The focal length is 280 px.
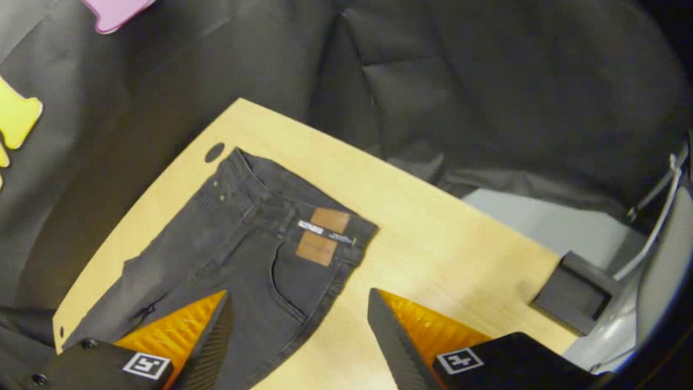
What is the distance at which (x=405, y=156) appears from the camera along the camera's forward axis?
102.1 centimetres

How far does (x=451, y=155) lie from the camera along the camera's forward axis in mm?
944

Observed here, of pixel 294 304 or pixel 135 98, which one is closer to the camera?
pixel 294 304

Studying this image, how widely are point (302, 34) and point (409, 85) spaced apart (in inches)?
14.44

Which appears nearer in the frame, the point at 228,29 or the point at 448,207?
the point at 448,207

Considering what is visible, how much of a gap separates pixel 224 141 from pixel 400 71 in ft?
1.819

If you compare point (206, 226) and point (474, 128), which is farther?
point (474, 128)

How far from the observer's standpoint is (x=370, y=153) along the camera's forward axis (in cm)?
103.8

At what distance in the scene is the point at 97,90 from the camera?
32.9cm

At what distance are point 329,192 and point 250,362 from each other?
25.0 centimetres

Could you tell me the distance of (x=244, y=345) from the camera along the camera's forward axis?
237mm

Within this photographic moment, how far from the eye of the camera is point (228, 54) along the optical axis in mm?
509

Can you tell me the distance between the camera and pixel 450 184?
1033mm

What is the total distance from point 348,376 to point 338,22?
2.687ft

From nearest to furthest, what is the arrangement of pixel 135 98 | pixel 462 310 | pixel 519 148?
pixel 462 310
pixel 135 98
pixel 519 148

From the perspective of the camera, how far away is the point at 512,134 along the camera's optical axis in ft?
2.395

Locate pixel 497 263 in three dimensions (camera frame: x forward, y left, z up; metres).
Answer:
(0.221, -0.146, -0.073)

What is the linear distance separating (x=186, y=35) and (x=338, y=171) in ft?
1.611

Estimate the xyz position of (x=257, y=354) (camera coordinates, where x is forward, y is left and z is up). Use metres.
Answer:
(0.227, 0.084, -0.194)

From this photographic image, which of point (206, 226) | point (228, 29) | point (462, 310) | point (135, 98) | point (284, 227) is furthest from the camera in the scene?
point (228, 29)

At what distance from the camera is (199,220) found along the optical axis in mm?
368

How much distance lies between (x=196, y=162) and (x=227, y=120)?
0.457 feet

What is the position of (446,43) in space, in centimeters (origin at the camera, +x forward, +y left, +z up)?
(57.0, -28.5, 43.8)
